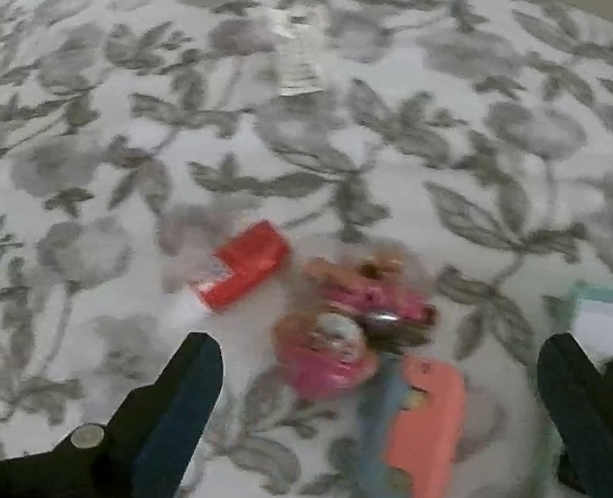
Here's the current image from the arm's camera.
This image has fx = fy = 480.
From where this photo was taken, how far away is the spot at pixel <551, 173>? Use meters. Approximately 0.262m.
How far is the spot at pixel <482, 271> from the spot at pixel <590, 98>? Use meters. Just about 0.169m.
Find the depth of the spot at pixel <590, 98>. Use meters. Maybe 0.287m.
Looking at this photo, is the spot at pixel <461, 99> or the spot at pixel <328, 405> farther from where the picture was taken? I'd go with the spot at pixel <461, 99>.
What is the distance between the spot at pixel <461, 99> and the spot at pixel <328, 405>, measured point to point? Use meters. Close to 0.208m.
